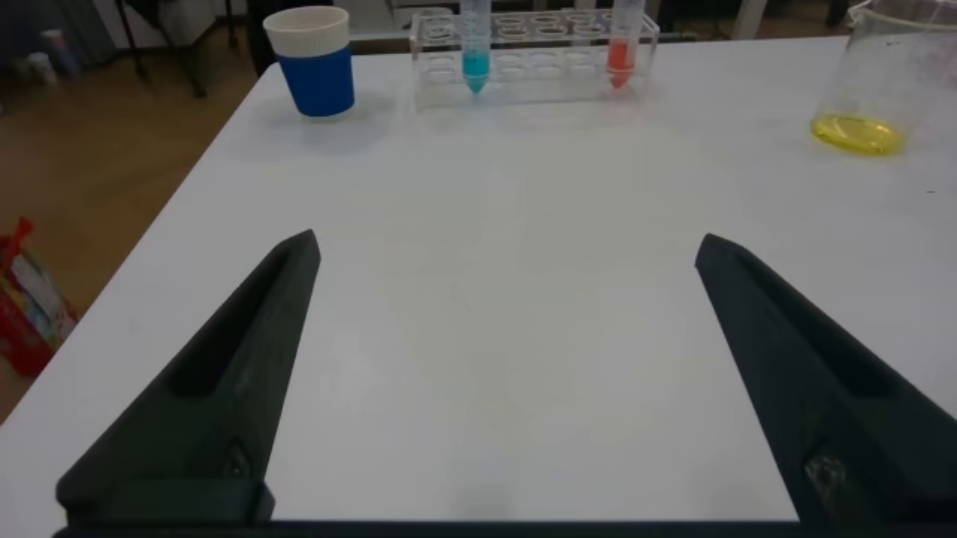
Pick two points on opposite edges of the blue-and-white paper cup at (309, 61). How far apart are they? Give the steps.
Physical size ≈ 6.4 cm
Opposite edges: (280, 64), (350, 59)
Size in pixels = √((350 - 280)² + (64 - 59)²) = 70 px
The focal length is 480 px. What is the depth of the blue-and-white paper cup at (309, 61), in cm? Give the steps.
Depth = focal length × physical size / size in pixels = 480 × 6.4 / 70 = 43.9 cm
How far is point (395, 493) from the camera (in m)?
0.22
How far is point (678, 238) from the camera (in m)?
0.34
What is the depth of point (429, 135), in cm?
46.3
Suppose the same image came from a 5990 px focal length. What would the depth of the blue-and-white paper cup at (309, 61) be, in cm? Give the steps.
Depth = focal length × physical size / size in pixels = 5990 × 6.4 / 70 = 547.7 cm
